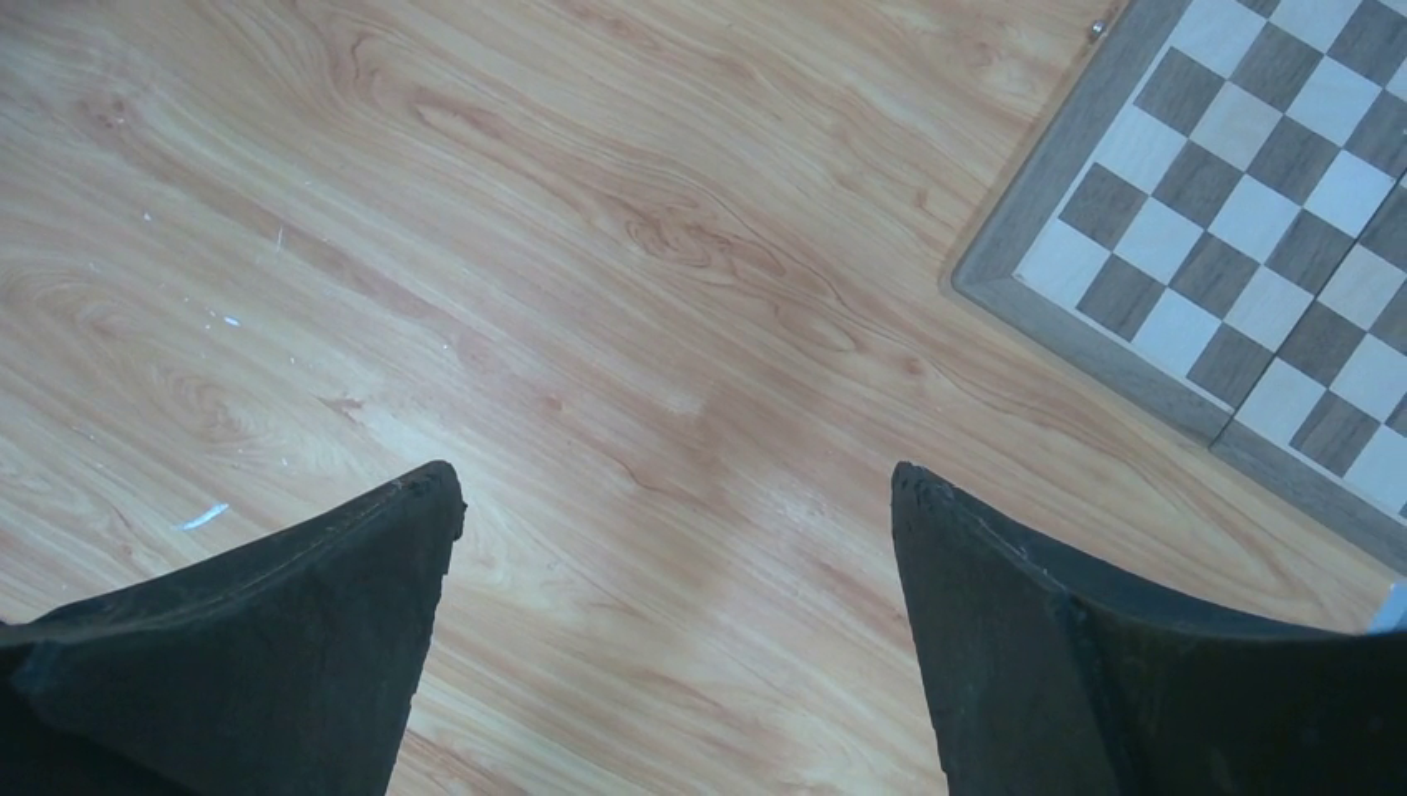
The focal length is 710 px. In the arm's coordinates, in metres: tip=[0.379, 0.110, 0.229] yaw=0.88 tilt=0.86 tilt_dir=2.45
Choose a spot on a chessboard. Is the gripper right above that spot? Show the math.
Chessboard: at (1188, 249)
Going straight down, the gripper lands at: (693, 423)
Offset right in the picture ≈ 0.231 m
Offset up in the picture ≈ 0.080 m
Picture right, in the arm's axes = (cos(yaw), sin(yaw)) = (cos(0.88), sin(0.88)) = (0.637, 0.771)
Picture up, in the arm's axes = (-sin(yaw), cos(yaw)) = (-0.771, 0.637)
Move = offset right × picture right + offset up × picture up = 0.231 × (0.637, 0.771) + 0.080 × (-0.771, 0.637) = (0.085, 0.229) m
New position = tip + move = (0.379, 0.110) + (0.085, 0.229) = (0.464, 0.339) m
Distance to move = √(0.085² + 0.229²) = 0.244 m
Lined up (within 0.02 m)? 0.244 ≥ 0.02, so no
